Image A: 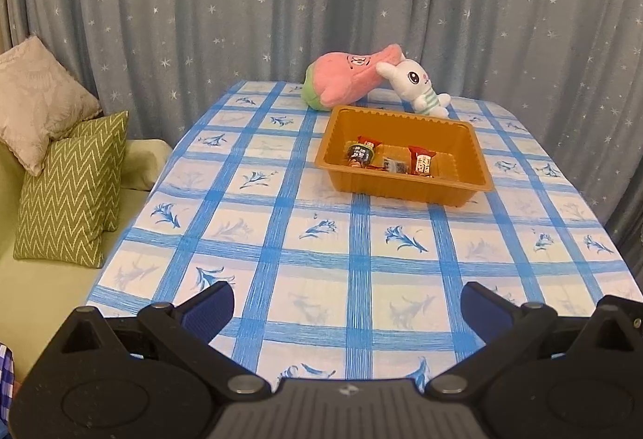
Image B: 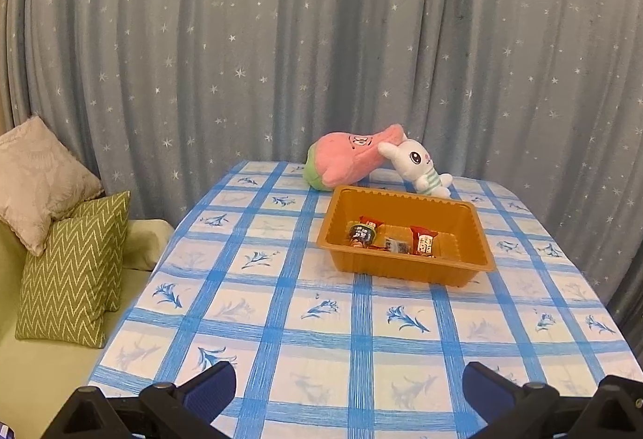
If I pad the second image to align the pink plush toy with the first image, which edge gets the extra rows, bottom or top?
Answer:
bottom
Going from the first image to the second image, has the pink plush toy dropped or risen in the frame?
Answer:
dropped
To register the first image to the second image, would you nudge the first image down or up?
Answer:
down
